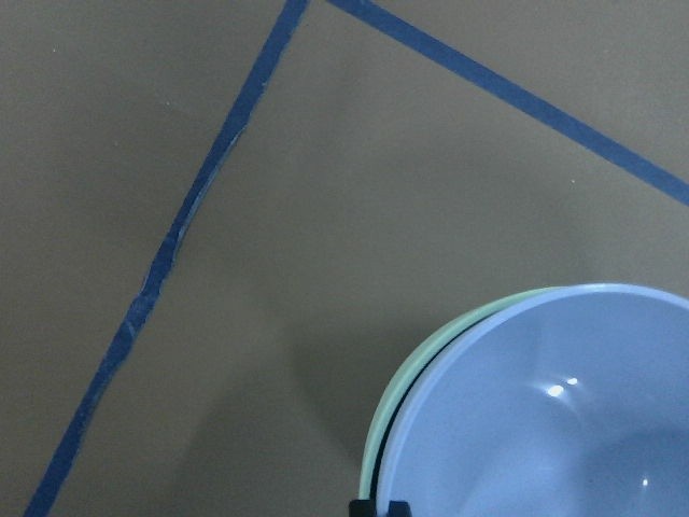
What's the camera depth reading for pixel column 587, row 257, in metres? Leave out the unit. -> 0.24
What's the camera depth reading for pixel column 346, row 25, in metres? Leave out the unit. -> 0.23
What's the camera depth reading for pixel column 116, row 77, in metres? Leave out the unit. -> 0.23
